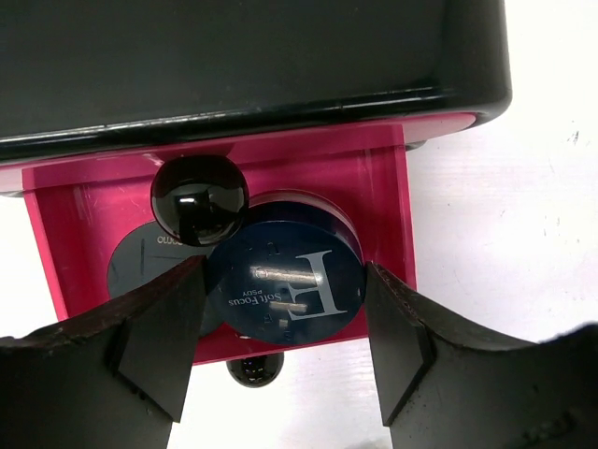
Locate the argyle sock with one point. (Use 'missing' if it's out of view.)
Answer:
missing
